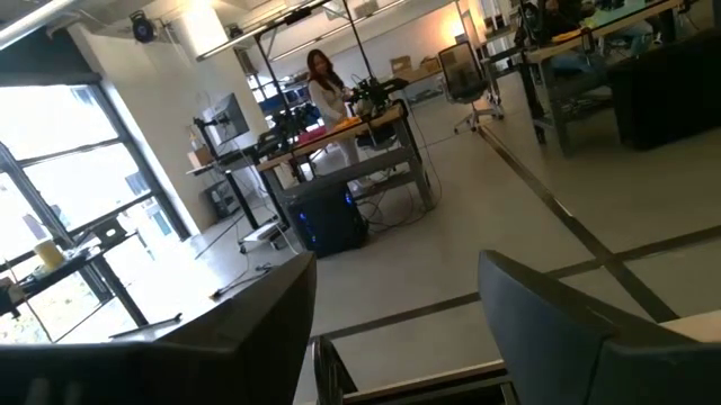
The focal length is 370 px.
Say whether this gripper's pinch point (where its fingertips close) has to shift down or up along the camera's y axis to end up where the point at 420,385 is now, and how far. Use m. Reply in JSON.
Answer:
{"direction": "down", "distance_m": 0.129}

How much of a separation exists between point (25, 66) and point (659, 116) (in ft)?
19.15

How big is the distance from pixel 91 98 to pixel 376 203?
391.9 cm

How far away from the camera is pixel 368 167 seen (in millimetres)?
3068

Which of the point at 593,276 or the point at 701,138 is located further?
the point at 701,138

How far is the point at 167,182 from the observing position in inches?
191.48

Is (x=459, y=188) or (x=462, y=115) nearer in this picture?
(x=459, y=188)

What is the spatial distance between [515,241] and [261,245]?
100.36 inches

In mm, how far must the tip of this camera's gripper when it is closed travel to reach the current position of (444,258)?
2171

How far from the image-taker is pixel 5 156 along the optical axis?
136.89 inches

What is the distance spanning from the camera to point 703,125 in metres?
2.42

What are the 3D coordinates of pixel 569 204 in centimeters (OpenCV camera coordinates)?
(125.3, 0.0, 220.2)

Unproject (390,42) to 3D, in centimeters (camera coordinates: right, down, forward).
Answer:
(34.7, -210.8, 471.5)

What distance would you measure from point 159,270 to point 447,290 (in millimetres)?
3685

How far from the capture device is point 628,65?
94.03 inches

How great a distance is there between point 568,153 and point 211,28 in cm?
470.4

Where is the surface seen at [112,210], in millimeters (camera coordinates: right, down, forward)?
(-3080, 83, 4414)

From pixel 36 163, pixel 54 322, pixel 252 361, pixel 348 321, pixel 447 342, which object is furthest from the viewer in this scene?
pixel 36 163

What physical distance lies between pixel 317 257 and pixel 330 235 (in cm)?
21.6

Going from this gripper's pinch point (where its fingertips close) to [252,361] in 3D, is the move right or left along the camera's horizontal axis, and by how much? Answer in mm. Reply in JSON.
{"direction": "left", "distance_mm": 29}

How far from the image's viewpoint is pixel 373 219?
3.20 m

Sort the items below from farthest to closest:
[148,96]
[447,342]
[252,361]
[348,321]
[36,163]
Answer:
[148,96] > [36,163] > [348,321] > [447,342] > [252,361]

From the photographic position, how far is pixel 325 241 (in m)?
3.04

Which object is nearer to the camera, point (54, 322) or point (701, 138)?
point (701, 138)

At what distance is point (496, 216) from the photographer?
242.5 centimetres

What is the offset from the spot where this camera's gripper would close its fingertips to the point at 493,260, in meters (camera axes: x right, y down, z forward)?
(0.024, -0.004, -0.013)

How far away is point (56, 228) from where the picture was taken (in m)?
3.71
